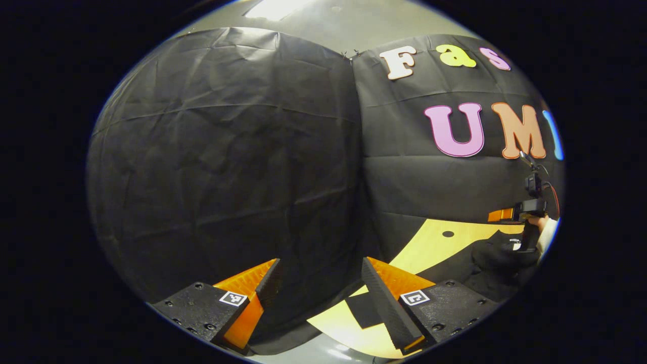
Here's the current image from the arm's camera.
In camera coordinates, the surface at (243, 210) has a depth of 16.5 inches.
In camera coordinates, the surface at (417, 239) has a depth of 19.1 inches.
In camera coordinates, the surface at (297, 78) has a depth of 22.2 inches.
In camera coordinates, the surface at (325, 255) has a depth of 25.8 inches.
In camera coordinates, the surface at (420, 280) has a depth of 3.0 inches.
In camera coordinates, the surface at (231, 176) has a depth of 15.5 inches.
